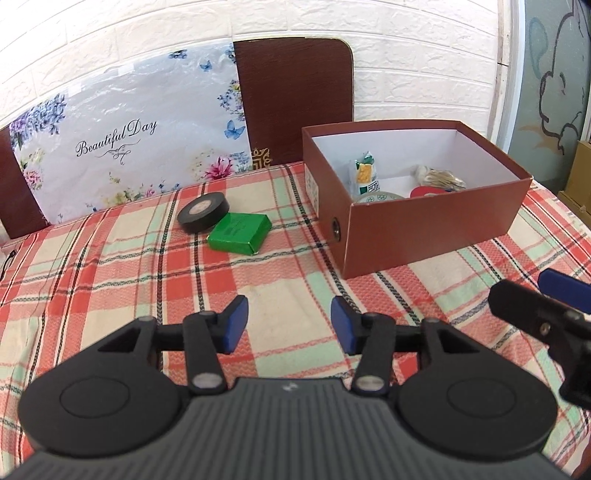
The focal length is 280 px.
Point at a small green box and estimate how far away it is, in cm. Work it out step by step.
Position in the image: (239, 232)
Opposite edges: (213, 228), (265, 236)
Size in the image = √((265 - 213)² + (236 - 228)²) = 53 px
Real size ≈ 6.5 cm
Depth = focal length × real size / size in the image = 280 × 6.5 / 53 = 34.3 cm
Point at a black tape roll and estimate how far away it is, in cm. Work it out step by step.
Position in the image: (208, 209)
Opposite edges: (181, 226), (226, 199)
Size in the image = √((226 - 181)² + (226 - 199)²) = 52 px
Real size ≈ 6.7 cm
Depth = focal length × real size / size in the image = 280 × 6.7 / 52 = 36.1 cm
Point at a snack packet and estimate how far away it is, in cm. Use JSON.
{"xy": [364, 175], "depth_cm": 34.3}
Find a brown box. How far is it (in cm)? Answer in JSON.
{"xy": [370, 237], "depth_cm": 24.2}
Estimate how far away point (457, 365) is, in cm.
5.9
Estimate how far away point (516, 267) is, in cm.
26.0
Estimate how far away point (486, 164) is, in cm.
31.7
